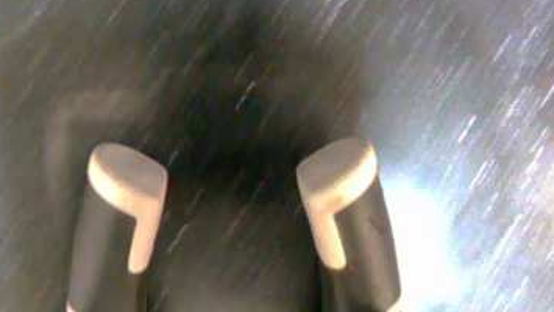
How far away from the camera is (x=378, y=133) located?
9.5cm

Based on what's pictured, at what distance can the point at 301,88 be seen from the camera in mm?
91

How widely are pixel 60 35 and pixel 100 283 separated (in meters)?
0.04

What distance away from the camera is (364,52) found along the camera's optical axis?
0.300 ft

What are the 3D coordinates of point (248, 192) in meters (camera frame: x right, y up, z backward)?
(-0.005, -0.007, -0.094)

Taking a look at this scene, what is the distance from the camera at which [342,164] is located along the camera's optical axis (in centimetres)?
7.9

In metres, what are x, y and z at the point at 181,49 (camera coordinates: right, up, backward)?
(-0.016, 0.018, -0.086)

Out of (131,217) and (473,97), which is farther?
(473,97)

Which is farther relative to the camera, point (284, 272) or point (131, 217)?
point (284, 272)

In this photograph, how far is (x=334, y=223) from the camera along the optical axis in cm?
7.9

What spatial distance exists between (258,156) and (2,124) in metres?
0.05

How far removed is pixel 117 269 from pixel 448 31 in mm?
70

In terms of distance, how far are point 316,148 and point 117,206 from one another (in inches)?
1.48

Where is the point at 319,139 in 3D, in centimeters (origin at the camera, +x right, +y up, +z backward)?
(0.7, 0.3, -9.4)

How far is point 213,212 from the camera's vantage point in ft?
0.31

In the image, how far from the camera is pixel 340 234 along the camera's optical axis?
0.08m

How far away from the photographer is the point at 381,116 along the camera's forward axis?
0.310 feet

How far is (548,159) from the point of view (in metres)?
0.10

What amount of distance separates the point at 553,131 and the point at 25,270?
0.10 metres
